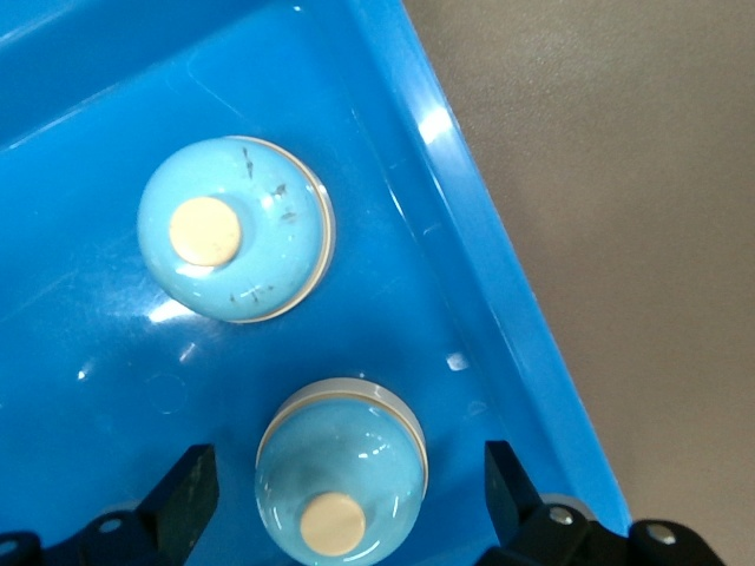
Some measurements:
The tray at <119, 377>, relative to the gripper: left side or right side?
Left.
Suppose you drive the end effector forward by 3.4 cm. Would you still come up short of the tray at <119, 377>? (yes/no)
No.
